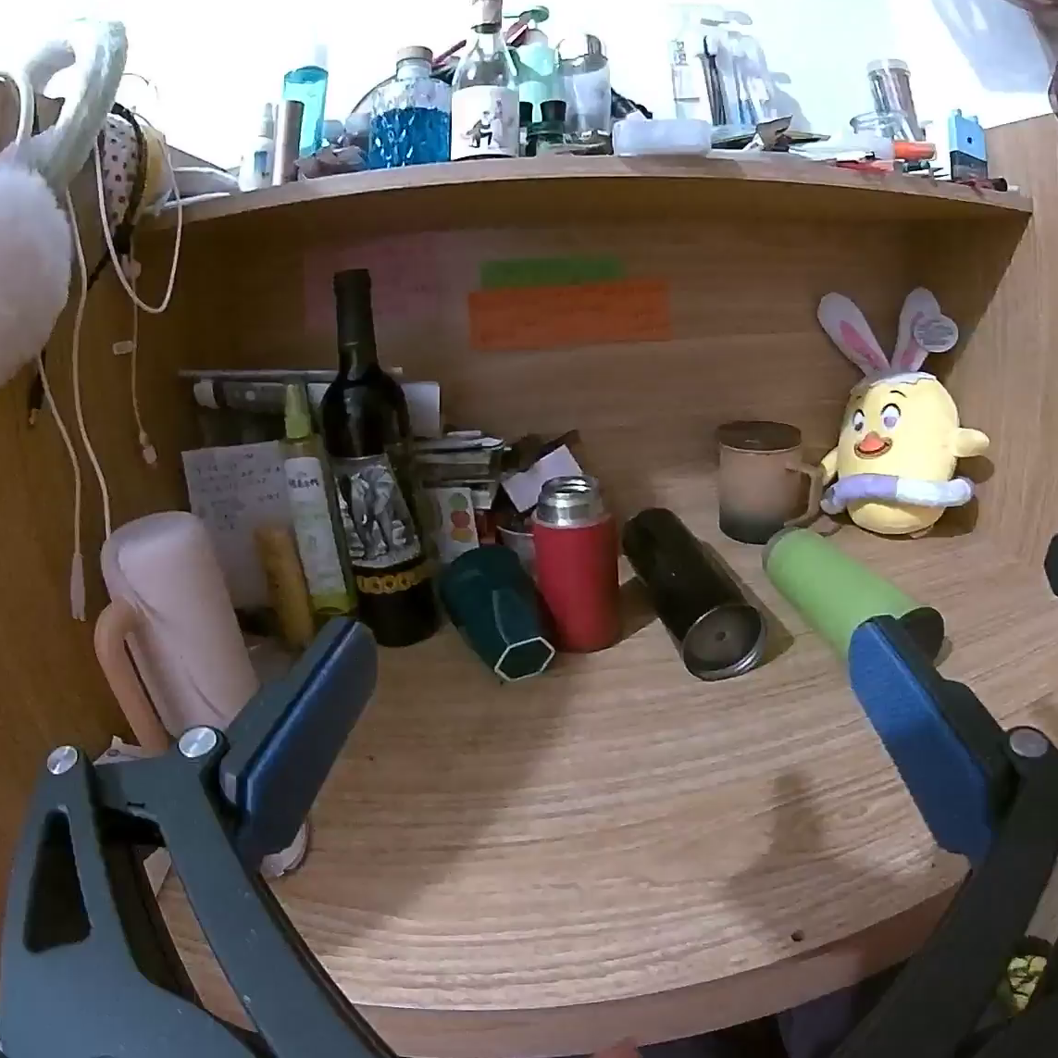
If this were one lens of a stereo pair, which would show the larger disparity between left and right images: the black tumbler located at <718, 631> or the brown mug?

the black tumbler

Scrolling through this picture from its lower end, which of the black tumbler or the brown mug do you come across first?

the black tumbler

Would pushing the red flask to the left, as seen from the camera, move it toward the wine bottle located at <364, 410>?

yes

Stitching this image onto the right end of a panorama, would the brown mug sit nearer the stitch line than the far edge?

no

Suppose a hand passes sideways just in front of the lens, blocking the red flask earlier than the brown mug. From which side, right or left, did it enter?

left

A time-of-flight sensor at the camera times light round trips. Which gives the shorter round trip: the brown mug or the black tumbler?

the black tumbler

